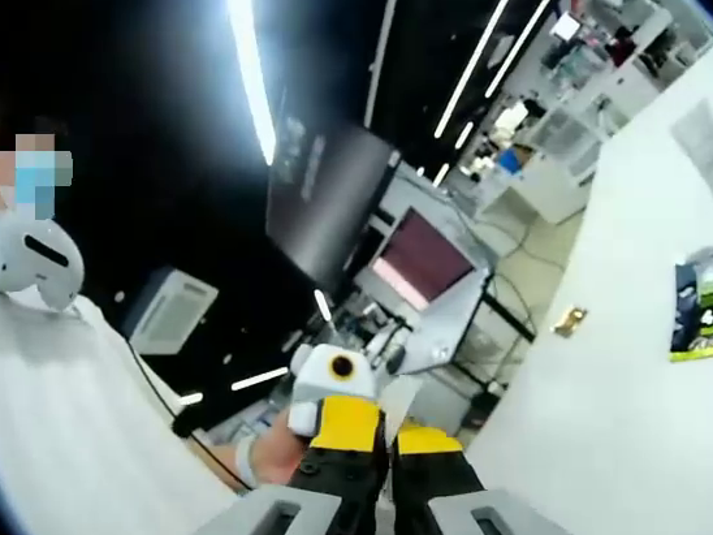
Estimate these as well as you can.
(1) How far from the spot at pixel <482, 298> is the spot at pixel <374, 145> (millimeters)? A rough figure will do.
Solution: About 394 mm.
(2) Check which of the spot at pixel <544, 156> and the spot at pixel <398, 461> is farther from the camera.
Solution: The spot at pixel <544, 156>.
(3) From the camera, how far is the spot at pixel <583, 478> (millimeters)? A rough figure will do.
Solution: About 142 mm.
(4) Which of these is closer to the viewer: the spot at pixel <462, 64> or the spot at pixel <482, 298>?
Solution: The spot at pixel <482, 298>.
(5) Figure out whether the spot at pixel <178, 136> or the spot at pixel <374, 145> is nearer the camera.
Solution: The spot at pixel <374, 145>.
